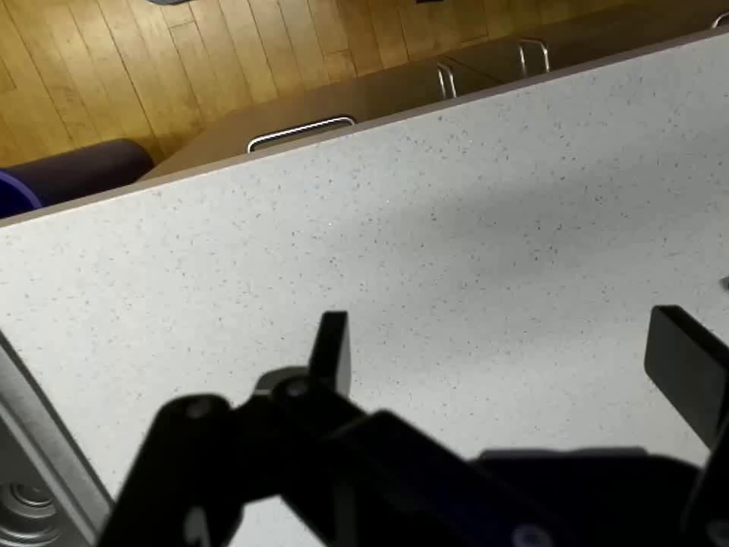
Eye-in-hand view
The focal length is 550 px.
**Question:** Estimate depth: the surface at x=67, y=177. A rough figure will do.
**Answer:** 1060 mm

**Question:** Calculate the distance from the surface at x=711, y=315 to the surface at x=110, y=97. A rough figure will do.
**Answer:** 1242 mm

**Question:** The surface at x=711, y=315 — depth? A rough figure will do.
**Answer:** 464 mm

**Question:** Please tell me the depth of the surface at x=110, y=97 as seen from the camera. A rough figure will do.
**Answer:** 1254 mm

